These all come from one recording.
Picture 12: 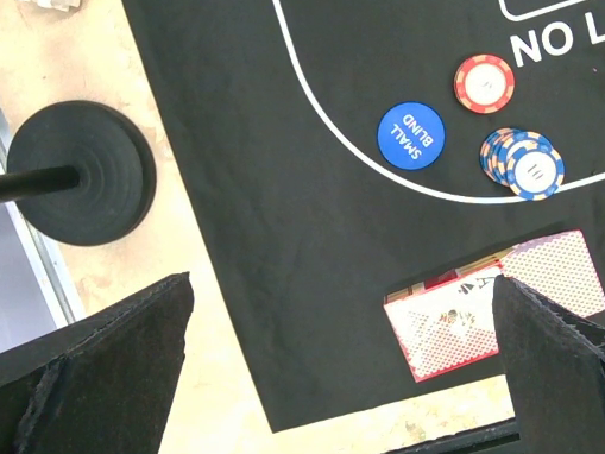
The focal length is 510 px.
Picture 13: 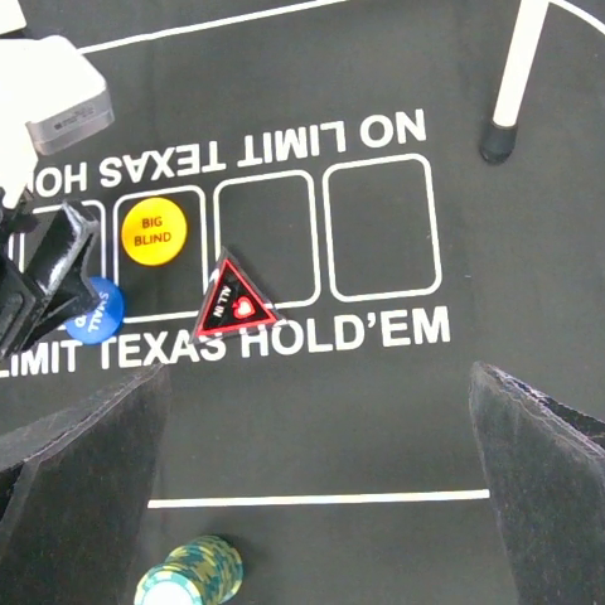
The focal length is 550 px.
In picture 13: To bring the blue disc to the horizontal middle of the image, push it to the right.
